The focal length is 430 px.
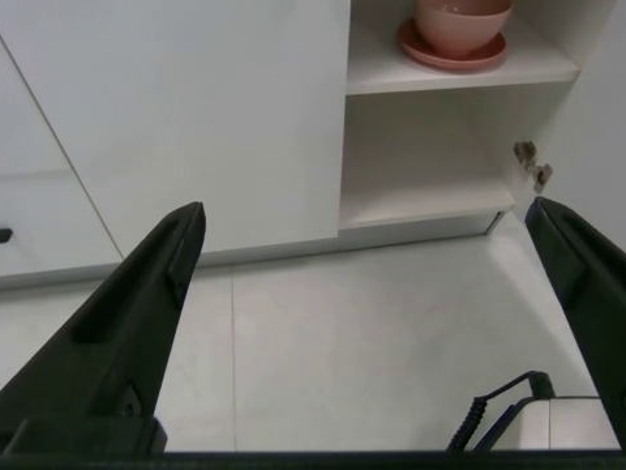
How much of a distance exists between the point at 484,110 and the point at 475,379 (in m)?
0.563

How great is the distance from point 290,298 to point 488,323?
1.275ft

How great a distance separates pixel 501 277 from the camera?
881mm

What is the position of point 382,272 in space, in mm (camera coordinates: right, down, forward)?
(148, 79, 891)

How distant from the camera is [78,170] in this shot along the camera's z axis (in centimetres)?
63.5

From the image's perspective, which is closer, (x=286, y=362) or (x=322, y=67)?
(x=322, y=67)

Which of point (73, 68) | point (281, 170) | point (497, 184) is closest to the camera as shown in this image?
point (73, 68)

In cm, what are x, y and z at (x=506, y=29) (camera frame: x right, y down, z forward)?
(34.2, -36.2, 74.1)

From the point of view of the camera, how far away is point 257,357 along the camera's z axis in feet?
2.535

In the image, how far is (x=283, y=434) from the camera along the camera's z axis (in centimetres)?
68.6

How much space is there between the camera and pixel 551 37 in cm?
70.1

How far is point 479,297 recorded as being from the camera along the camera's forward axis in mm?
850

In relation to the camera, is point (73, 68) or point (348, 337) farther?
point (348, 337)

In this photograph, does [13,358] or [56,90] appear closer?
[56,90]

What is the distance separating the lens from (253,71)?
56.3cm

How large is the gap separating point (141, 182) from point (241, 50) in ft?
0.837

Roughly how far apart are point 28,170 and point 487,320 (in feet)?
2.627

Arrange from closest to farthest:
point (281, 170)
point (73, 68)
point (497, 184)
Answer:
point (73, 68)
point (281, 170)
point (497, 184)

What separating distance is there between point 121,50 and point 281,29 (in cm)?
18.8

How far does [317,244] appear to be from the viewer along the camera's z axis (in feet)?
2.947

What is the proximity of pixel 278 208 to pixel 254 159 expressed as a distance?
0.109 metres

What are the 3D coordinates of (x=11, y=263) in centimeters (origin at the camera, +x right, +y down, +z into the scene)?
(-50.8, 4.8, 75.7)

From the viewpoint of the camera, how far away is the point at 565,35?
0.671 metres
